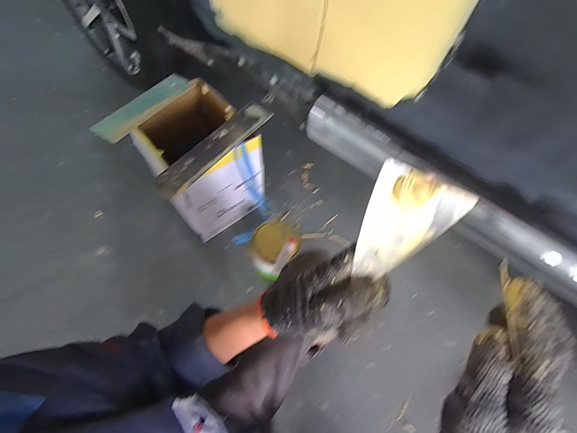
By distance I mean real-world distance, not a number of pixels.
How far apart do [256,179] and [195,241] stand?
1.054 feet

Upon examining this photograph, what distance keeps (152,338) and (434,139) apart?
59.0cm

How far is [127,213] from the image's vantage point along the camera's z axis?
1057 mm

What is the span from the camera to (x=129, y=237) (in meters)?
1.01

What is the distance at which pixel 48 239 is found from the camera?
1063 millimetres

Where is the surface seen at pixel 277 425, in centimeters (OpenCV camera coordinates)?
(-3.1, 56.3, 73.9)

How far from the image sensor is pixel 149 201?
1035 mm

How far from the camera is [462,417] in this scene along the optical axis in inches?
8.01

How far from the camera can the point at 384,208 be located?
0.24m

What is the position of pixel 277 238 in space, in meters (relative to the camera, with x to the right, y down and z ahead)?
(-0.035, 0.071, 0.902)

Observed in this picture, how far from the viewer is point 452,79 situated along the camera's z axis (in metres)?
0.46

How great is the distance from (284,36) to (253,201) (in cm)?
54.6

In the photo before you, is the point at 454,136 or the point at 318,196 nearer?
the point at 454,136

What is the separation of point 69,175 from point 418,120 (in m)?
1.33

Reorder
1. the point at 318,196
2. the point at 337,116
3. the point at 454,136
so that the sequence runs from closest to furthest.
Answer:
the point at 454,136 < the point at 337,116 < the point at 318,196

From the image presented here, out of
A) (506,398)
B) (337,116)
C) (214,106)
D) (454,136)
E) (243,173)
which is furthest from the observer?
(214,106)

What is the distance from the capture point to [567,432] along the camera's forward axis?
77.3 cm

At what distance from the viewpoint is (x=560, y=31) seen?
0.35 meters

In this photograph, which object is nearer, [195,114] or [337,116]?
[337,116]

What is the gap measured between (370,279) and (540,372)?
0.444 ft

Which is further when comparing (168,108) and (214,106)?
(214,106)

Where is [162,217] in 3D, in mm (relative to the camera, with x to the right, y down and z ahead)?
(-467, 5, 1020)

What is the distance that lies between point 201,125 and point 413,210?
0.90m
